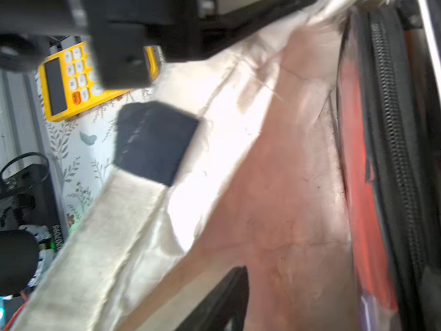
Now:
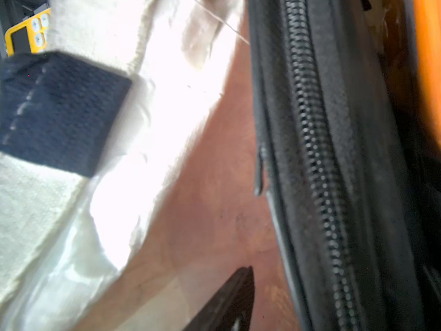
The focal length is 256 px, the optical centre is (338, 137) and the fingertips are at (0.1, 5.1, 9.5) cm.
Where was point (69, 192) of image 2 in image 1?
[156, 196]
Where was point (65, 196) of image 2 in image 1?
[153, 199]
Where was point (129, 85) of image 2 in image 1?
[197, 123]
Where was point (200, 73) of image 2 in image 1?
[244, 117]
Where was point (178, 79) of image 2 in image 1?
[230, 121]
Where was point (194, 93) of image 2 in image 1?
[239, 131]
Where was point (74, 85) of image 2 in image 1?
[164, 123]
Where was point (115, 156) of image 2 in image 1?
[185, 173]
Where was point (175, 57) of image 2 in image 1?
[231, 107]
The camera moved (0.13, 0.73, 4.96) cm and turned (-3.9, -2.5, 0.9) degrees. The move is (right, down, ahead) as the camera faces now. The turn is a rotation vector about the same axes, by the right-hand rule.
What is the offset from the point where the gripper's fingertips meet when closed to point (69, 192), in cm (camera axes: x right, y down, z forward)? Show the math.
In image 1: (156, 196)
Lens distortion: small
Corrected for the turn = (156, 196) rotated by (3.9, 2.5, -0.9) degrees = (175, 179)
Parallax in x = 175 - 69 = 106 px
Pixels from centre = 175 - 338 = -163 px
Depth = (focal length * move right - pixels from centre * move ahead) / parallax = (256 * 0.13 - (-163) * 4.96) / 106 = (33.28 - (-808.48)) / 106 = 841.76 / 106 = 7.9 cm
Right of the camera = (x - centre x) * depth / focal length = (69 - 338) * 7.9 / 256 = -8.3 cm
Down from the camera = (y - centre y) * depth / focal length = (192 - 137) * 7.9 / 256 = 1.7 cm
From the fingertips = (right, down, depth) - fingertips = (-8.3, 1.7, 7.9) - (0.1, 5.1, 9.5) = (-8.4, -3.4, -1.6) cm
Would the fingertips close on that exact spot? no
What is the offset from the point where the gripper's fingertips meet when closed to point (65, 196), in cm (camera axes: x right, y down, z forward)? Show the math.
In image 1: (153, 199)
Lens distortion: small
Corrected for the turn = (153, 199) rotated by (3.9, 2.5, -0.9) degrees = (173, 182)
Parallax in x = 173 - 65 = 108 px
Pixels from centre = 173 - 338 = -165 px
Depth = (focal length * move right - pixels from centre * move ahead) / parallax = (256 * 0.13 - (-165) * 4.96) / 108 = (33.28 - (-818.4)) / 108 = 851.68 / 108 = 7.9 cm
Right of the camera = (x - centre x) * depth / focal length = (65 - 338) * 7.9 / 256 = -8.4 cm
Down from the camera = (y - centre y) * depth / focal length = (196 - 137) * 7.9 / 256 = 1.8 cm
From the fingertips = (right, down, depth) - fingertips = (-8.4, 1.8, 7.9) - (0.1, 5.1, 9.5) = (-8.5, -3.3, -1.6) cm
Would the fingertips close on that exact spot? no
